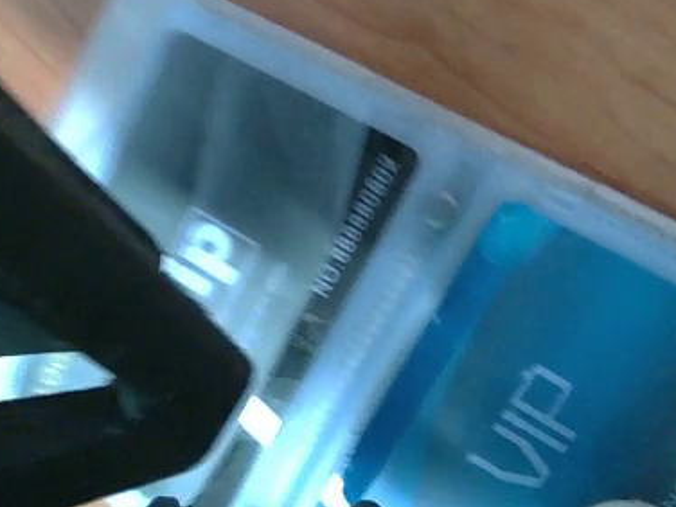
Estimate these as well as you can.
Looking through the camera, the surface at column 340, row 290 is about 13 centimeters away.
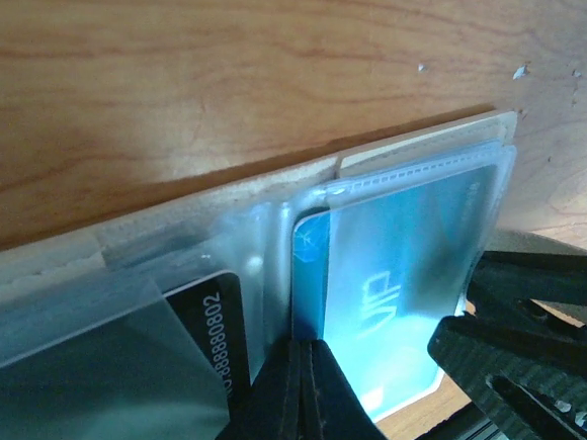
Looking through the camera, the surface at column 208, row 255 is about 6 centimeters away.
